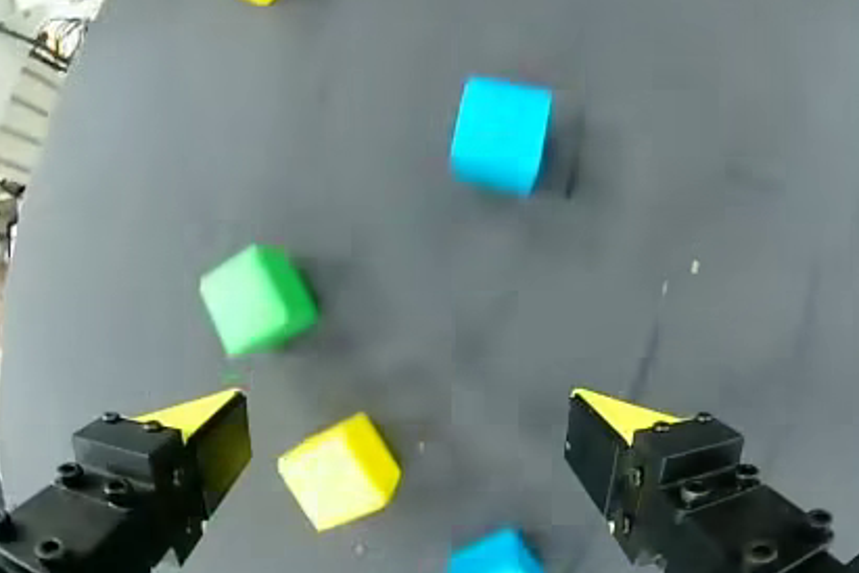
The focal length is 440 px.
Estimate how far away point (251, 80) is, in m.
0.19
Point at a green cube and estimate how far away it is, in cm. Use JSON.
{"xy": [258, 300], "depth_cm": 14.6}
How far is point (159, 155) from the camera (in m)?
0.20
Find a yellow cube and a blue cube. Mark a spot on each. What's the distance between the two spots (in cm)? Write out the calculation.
Yellow cube: pixel (341, 475), depth ≈ 13.4 cm
Blue cube: pixel (500, 132), depth ≈ 14.2 cm
Gap in the image plane ≈ 12.7 cm
Depth gap = 14.2 - 13.4 = 0.8 cm
Distance = √(gap in the image plane² + depth gap²) = √(12.7² + 0.8²) = 12.7 cm
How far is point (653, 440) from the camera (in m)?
0.07
